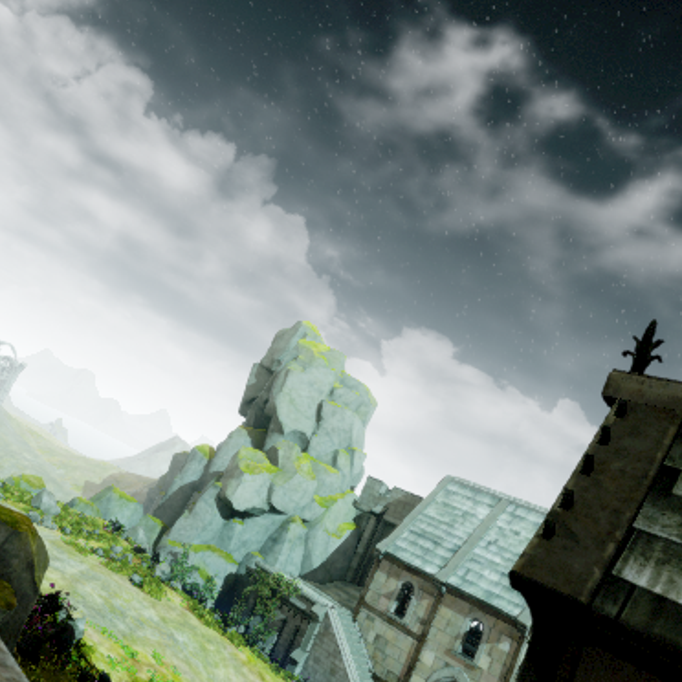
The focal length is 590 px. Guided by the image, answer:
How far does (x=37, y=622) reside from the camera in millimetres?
16188

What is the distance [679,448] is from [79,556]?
26.0m

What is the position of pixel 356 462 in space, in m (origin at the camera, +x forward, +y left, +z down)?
(41.70, -0.82, 8.73)

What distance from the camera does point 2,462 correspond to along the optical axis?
61.8 m

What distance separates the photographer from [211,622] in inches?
1070

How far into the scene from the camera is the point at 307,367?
4447 centimetres

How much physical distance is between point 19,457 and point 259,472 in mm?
43636

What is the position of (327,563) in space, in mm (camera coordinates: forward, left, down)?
(36719, 1092, 14087)

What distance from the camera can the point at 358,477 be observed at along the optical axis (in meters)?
43.1

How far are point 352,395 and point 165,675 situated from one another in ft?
85.6

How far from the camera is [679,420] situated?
7.82m

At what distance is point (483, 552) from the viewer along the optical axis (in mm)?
32209

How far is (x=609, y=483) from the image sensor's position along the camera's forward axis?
7277mm

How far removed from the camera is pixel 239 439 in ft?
140

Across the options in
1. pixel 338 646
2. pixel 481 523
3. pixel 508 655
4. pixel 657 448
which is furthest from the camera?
pixel 481 523

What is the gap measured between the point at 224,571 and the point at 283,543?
396cm

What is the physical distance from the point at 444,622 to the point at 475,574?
287 cm

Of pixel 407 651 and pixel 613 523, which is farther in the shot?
pixel 407 651

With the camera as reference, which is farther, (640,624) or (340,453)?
(340,453)

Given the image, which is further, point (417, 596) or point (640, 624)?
point (417, 596)

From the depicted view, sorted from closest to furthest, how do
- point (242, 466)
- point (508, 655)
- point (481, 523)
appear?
point (508, 655) → point (481, 523) → point (242, 466)

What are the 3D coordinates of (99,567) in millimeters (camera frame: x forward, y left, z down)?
(25829, 11281, 10585)

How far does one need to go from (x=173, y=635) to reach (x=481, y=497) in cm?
1958
